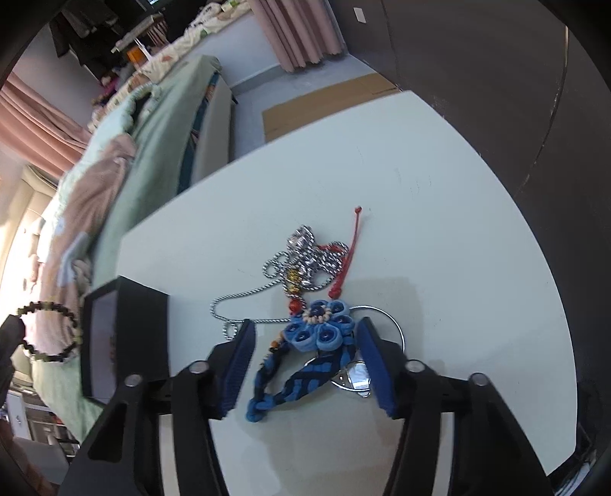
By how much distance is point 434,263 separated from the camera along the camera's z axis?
128mm

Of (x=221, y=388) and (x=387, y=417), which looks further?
(x=387, y=417)

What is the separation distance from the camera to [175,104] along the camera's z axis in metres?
0.556

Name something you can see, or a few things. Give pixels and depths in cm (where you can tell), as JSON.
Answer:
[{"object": "woven blue cloth flower", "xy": [321, 328], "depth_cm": 11.9}, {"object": "shiny twisted metal chain", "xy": [244, 294]}]

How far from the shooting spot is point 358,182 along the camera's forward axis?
0.169 m

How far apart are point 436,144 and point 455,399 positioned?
180mm

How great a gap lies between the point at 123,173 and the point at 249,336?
56.0 cm

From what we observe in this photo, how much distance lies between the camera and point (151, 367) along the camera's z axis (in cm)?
15.2

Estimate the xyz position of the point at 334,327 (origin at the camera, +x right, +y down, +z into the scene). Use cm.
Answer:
(1.5, 3.4, 11.7)

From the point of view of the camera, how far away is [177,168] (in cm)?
50.4

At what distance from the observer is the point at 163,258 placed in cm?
22.6

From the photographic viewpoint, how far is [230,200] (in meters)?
0.215

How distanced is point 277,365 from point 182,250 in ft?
0.504

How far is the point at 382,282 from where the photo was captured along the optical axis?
0.137 metres

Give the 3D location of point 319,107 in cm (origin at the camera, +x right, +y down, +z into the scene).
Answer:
(6.8, -73.7, 94.5)

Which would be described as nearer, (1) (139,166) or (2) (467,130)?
(1) (139,166)

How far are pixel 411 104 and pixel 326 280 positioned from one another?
0.635 feet

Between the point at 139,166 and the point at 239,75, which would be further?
the point at 239,75
